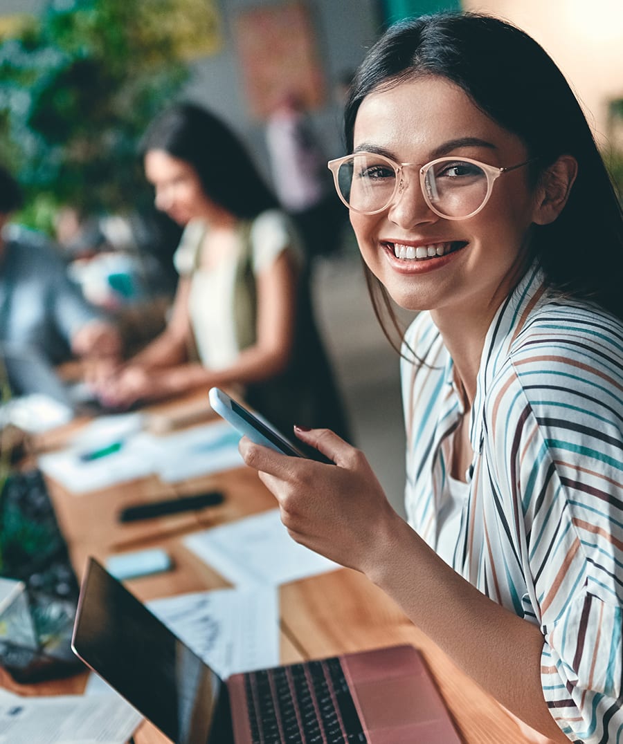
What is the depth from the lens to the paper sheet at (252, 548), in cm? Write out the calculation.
Opposite edges: (184, 540), (339, 567)
Actual span across the view ≈ 28.8 cm
Span in the image = √((339 − 184)² + (567 − 540)²) = 157 px
Focal length ≈ 820 px
Distance from the camera = focal length × actual span / span in the image = 820 × 28.8 / 157 = 150.4 cm
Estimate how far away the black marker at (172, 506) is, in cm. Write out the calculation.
Opposite edges: (118, 515), (226, 497)
Actual span across the view ≈ 23.1 cm
Span in the image = √((226 − 118)² + (515 − 497)²) = 109 px
Distance from the camera = focal length × actual span / span in the image = 820 × 23.1 / 109 = 173.8 cm
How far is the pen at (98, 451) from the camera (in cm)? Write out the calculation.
Opposite edges: (80, 459), (123, 444)
Actual span across the view ≈ 12.0 cm
Span in the image = √((123 − 80)² + (459 − 444)²) = 46 px
Distance from the camera = focal length × actual span / span in the image = 820 × 12.0 / 46 = 213.9 cm
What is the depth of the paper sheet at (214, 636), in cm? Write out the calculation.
Opposite edges: (146, 605), (278, 605)
Actual span across the view ≈ 20.5 cm
Span in the image = 278 − 146 = 132 px
Distance from the camera = focal length × actual span / span in the image = 820 × 20.5 / 132 = 127.3 cm
